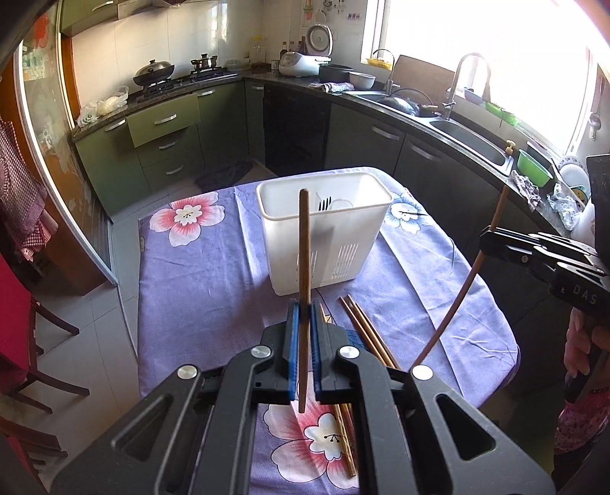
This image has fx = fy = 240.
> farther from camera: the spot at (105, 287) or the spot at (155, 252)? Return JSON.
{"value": "spot at (105, 287)"}
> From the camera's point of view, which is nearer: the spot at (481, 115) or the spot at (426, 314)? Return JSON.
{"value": "spot at (426, 314)"}
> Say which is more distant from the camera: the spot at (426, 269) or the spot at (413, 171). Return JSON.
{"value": "spot at (413, 171)"}
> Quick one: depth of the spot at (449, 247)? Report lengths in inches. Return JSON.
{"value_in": 16.2}
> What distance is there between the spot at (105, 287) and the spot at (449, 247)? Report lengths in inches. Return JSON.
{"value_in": 65.2}
